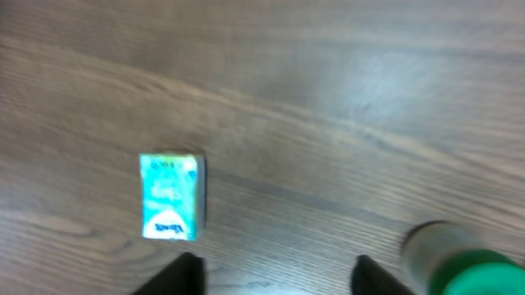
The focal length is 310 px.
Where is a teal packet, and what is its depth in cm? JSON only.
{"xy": [173, 173], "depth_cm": 24.9}
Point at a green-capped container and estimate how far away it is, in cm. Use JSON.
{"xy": [473, 286], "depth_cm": 18.8}
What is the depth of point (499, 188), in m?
0.260
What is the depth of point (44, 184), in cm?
30.0
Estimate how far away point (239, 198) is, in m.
0.283
